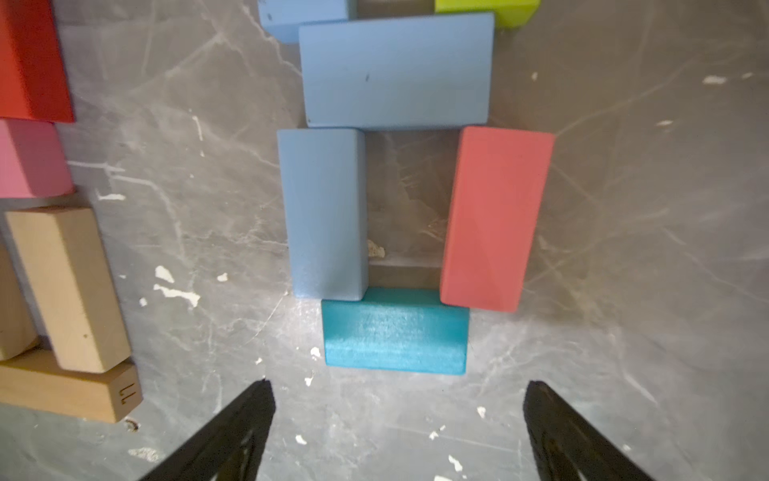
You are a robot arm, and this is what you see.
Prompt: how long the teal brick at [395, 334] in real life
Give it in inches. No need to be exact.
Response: 2 inches

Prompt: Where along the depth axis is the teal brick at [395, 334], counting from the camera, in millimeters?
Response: 110 millimeters

